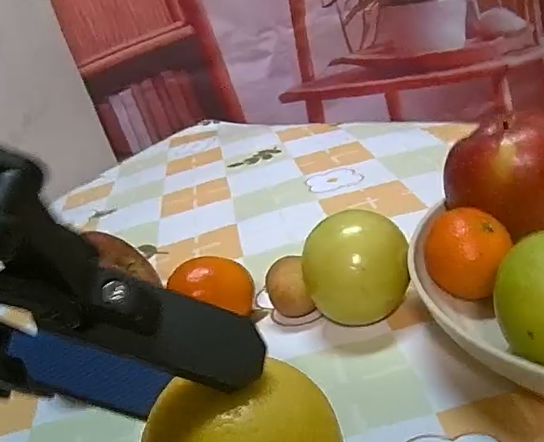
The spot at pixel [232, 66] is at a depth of 0.90 m.
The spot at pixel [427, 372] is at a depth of 0.21 m.
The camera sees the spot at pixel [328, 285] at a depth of 0.24 m.
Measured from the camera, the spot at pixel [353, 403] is 0.21 m away.
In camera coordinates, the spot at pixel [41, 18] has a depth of 1.15 m.
